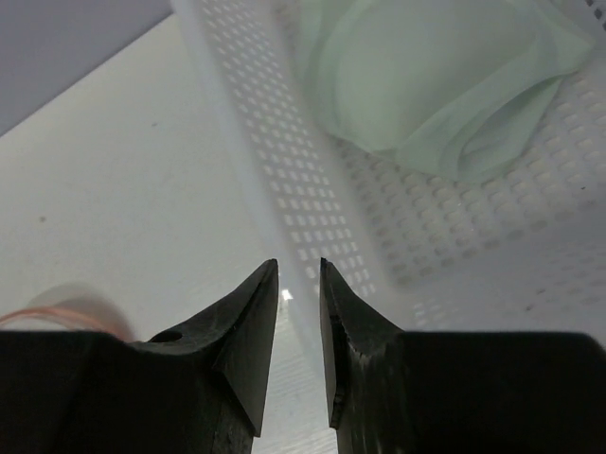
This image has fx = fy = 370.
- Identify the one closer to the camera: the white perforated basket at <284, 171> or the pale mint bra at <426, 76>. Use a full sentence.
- From the camera's viewpoint, the closer of the white perforated basket at <284, 171> and the pale mint bra at <426, 76> is the white perforated basket.
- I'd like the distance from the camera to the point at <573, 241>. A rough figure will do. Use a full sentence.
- The camera is separated from the point at <573, 241> by 242 mm.
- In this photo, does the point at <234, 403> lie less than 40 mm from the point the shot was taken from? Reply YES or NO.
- NO
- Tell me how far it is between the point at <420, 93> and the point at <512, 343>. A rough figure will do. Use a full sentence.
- The distance of the point at <420, 93> from the point at <512, 343> is about 261 mm.
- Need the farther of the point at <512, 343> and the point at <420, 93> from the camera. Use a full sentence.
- Comparing the point at <420, 93> and the point at <512, 343>, the more distant object is the point at <420, 93>.
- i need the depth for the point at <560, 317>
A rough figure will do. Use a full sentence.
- From the lens, the point at <560, 317> is about 244 mm away.
